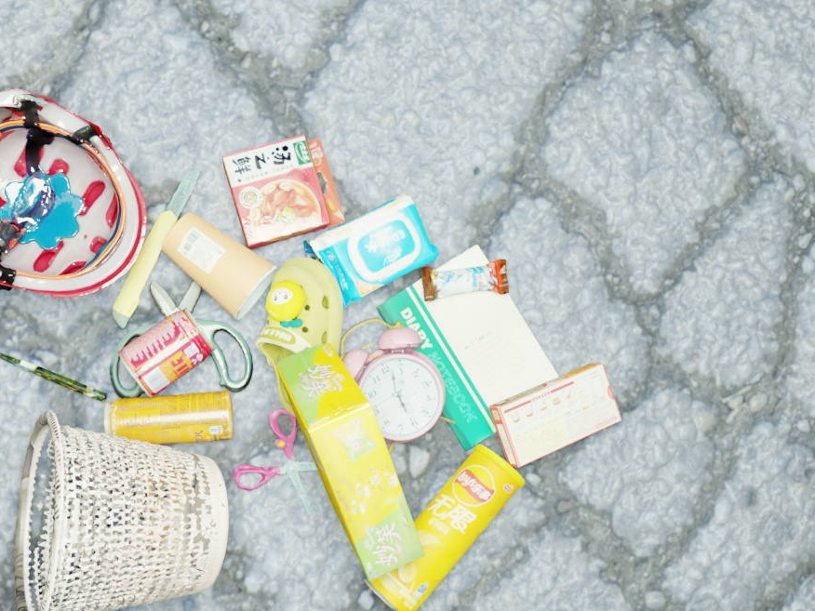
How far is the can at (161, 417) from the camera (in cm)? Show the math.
Opposite edges: (104, 425), (232, 414)
Actual size ~ 14.9 cm
Apparent size = sqrt((232 - 104)**2 + (425 - 414)**2) = 128 px
Focal length ~ 850 px
Distance from the camera = focal length * actual size / apparent size = 850 * 14.9 / 128 = 98.9 cm
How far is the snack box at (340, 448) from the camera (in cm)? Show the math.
Opposite edges: (306, 348), (401, 567)
Actual size ~ 25.8 cm
Apparent size = sqrt((401 - 306)**2 + (567 - 348)**2) = 239 px
Distance from the camera = focal length * actual size / apparent size = 850 * 25.8 / 239 = 91.8 cm
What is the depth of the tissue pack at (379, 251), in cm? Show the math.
Opposite edges: (307, 252), (412, 198)
Actual size ~ 13.9 cm
Apparent size = sqrt((412 - 307)**2 + (252 - 198)**2) = 118 px
Distance from the camera = focal length * actual size / apparent size = 850 * 13.9 / 118 = 100.1 cm
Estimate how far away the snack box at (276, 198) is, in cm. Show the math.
Opposite edges: (233, 202), (331, 174)
Actual size ~ 12.3 cm
Apparent size = sqrt((331 - 233)**2 + (202 - 174)**2) = 102 px
Distance from the camera = focal length * actual size / apparent size = 850 * 12.3 / 102 = 102.5 cm
